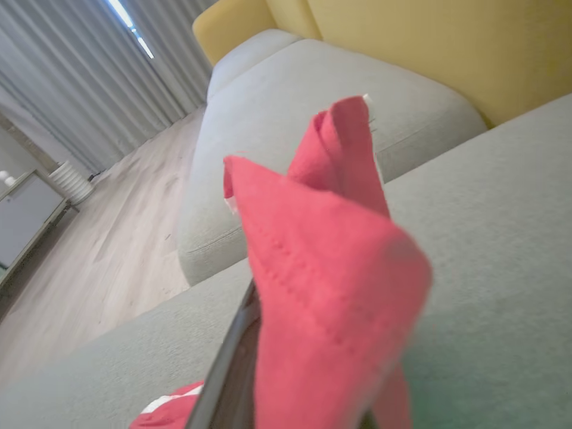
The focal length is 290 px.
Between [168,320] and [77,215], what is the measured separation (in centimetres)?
281.3

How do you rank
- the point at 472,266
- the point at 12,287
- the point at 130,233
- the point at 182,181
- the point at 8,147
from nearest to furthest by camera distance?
the point at 472,266 < the point at 130,233 < the point at 182,181 < the point at 12,287 < the point at 8,147

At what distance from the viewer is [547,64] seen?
0.371m

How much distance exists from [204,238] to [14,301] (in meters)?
2.180

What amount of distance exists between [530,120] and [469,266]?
193 mm

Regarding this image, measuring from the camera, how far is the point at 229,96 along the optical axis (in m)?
1.058

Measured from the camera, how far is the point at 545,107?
0.304 meters

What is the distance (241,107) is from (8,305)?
212.3 centimetres

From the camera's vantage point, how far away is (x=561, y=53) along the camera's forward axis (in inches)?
14.14

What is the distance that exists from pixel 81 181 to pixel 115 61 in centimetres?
122.8

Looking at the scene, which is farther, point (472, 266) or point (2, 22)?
point (2, 22)

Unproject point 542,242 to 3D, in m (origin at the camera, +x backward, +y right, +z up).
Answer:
(-0.183, 0.162, -0.018)

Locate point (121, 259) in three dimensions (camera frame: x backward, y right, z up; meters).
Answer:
(-1.428, -0.819, -0.224)

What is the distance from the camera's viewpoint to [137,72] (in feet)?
9.938

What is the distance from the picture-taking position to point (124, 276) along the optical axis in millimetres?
1275

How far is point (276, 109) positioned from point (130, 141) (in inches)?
127.92

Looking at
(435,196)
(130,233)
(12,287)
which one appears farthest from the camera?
(12,287)

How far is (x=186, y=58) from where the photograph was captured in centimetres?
303.0

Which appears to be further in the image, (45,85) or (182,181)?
(45,85)

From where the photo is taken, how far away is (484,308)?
0.170 metres

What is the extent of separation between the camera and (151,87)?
3.118m

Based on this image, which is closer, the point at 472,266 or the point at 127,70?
the point at 472,266

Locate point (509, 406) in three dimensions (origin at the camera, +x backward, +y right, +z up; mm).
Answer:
(-132, 107, -92)
